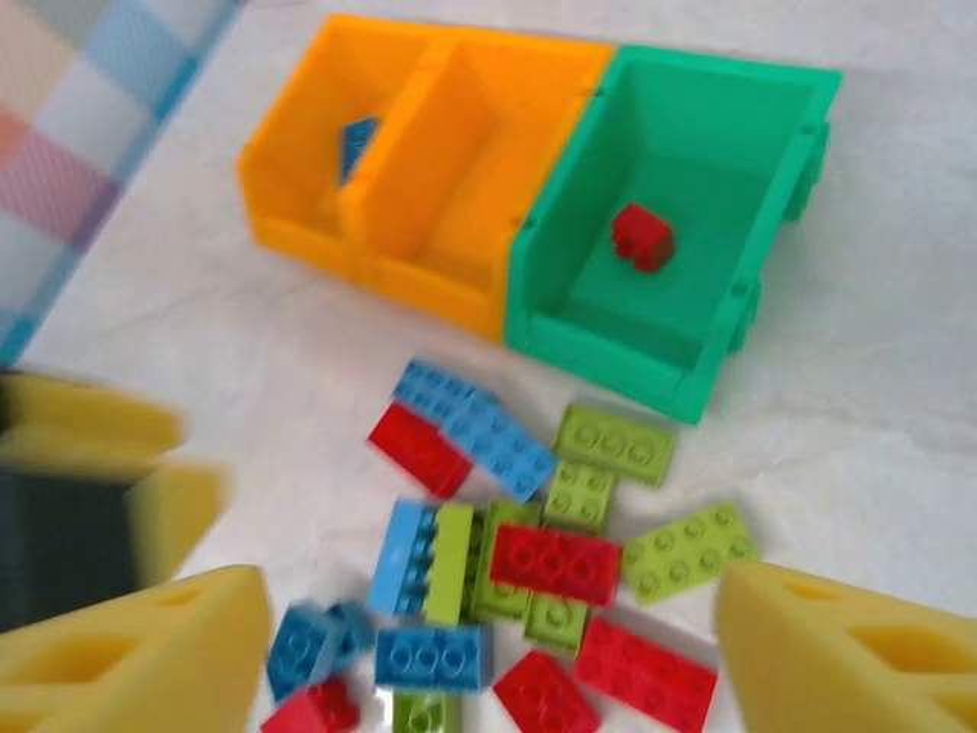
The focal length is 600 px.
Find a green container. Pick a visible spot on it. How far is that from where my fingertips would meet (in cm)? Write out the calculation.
Where the fingertips would meet: at (490, 594), depth ≈ 9.3 cm
Green container: at (713, 141), depth ≈ 35.9 cm
Ahead = object depth − fingertip depth = 35.9 − 9.3 = 26.6 cm
Right of the fingertips ≈ 13.8 cm
Down from the fingertips ≈ -17.2 cm
Straight-line distance = √(ahead² + right² + down²) = √(26.6² + 13.8² + (-17.2)²) = 34.6 cm
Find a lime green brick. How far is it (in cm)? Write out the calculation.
Pixel: (680, 556)
Edge pixels: (625, 578), (745, 529)
Size in pixels = √((745 − 625)² + (578 − 529)²) = 130 px
Physical size ≈ 6.4 cm
Distance = focal length × physical size ÷ size in pixels = 600 × 6.4 ÷ 130 = 29.5 cm
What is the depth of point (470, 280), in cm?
41.8
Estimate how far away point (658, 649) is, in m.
0.289
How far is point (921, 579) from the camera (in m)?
0.276
